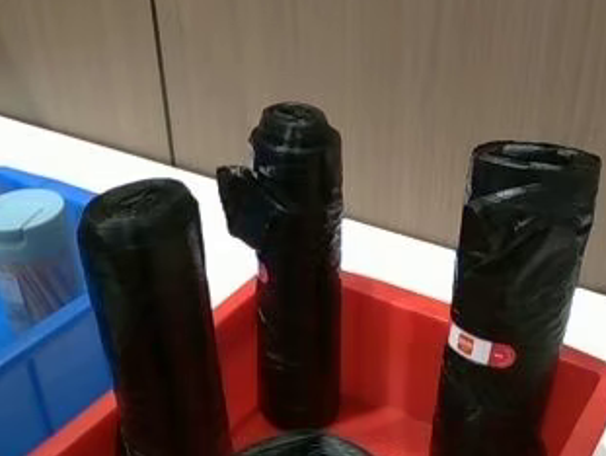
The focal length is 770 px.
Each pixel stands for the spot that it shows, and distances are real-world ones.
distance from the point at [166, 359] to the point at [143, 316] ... 20 millimeters
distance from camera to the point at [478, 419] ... 306 millimeters
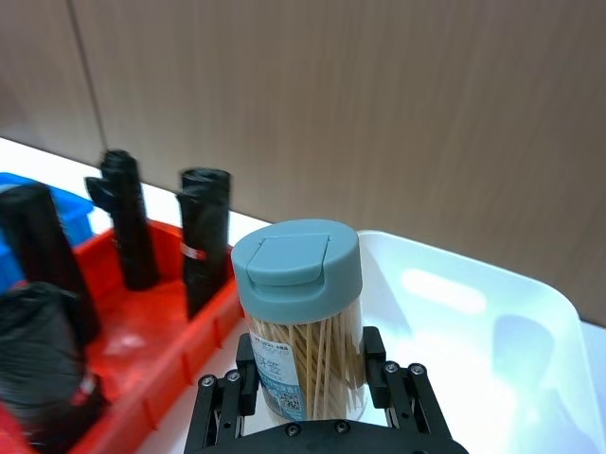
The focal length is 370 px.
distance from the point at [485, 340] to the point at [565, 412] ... 104 millimeters
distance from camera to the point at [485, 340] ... 361 millimeters
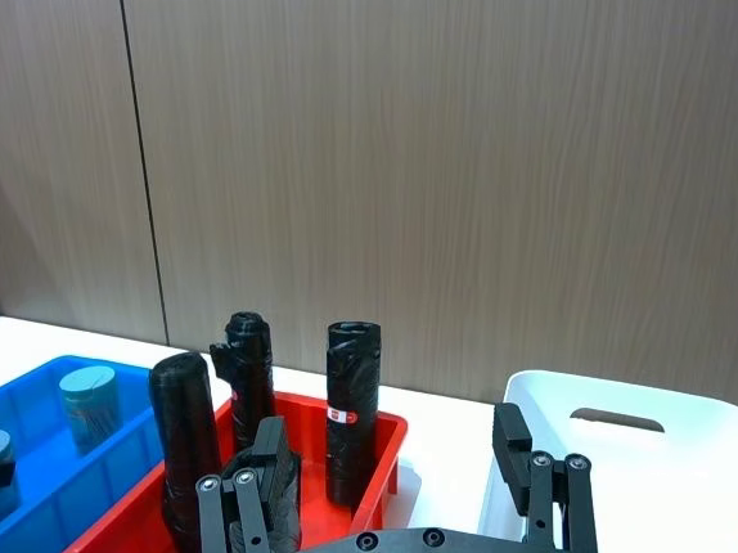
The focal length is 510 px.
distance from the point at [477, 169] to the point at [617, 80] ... 152 millimeters
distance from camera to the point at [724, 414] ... 411 millimeters
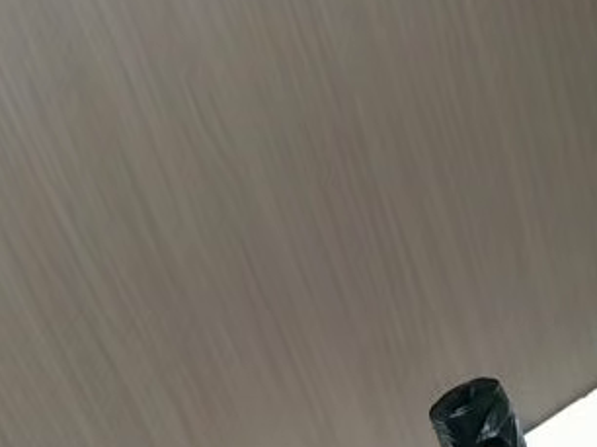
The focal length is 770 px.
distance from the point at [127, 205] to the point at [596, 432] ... 413 millimeters
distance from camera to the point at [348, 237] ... 571 millimeters
